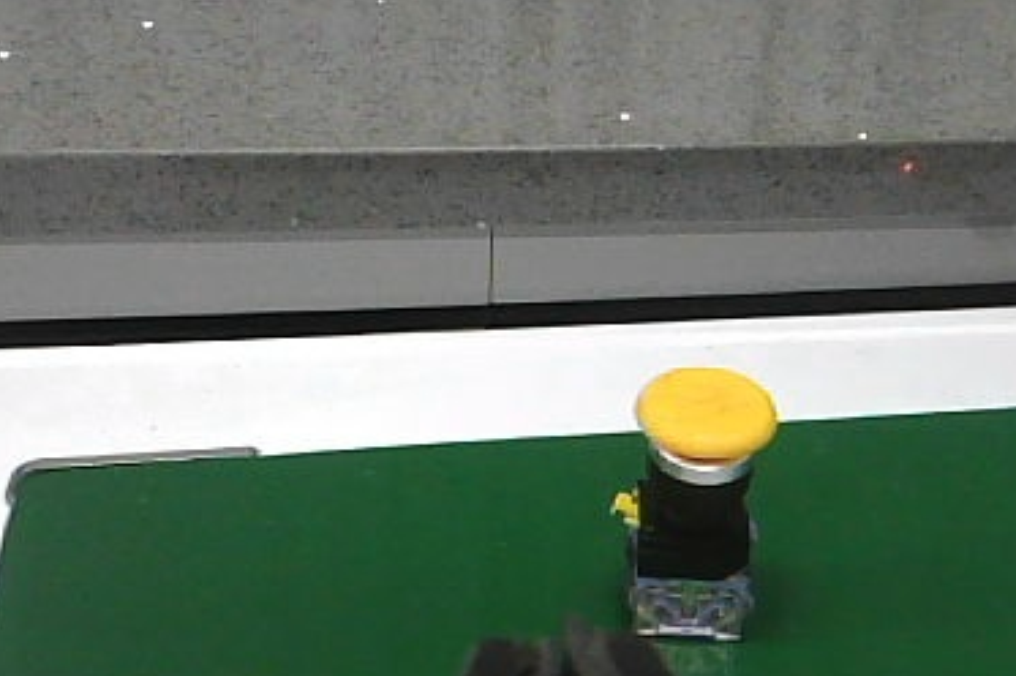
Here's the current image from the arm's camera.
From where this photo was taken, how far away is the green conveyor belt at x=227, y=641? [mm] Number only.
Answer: 380
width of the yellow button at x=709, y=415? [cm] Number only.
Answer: 3.6
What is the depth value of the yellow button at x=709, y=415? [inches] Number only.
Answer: 13.8
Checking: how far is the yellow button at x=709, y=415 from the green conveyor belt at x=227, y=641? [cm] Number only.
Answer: 15.1
